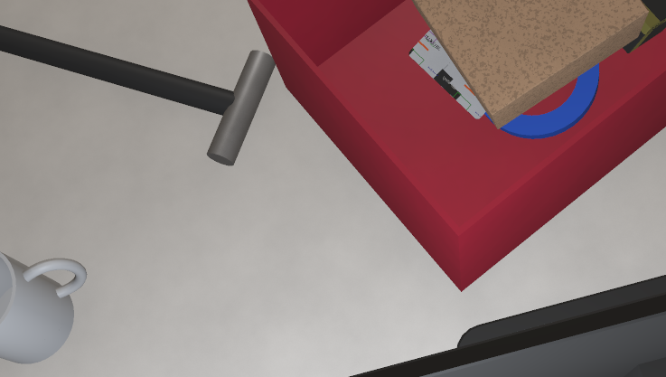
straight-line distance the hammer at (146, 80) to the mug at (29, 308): 246 mm
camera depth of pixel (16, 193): 857 mm
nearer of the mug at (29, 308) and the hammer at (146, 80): the mug
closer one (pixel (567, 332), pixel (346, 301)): pixel (567, 332)
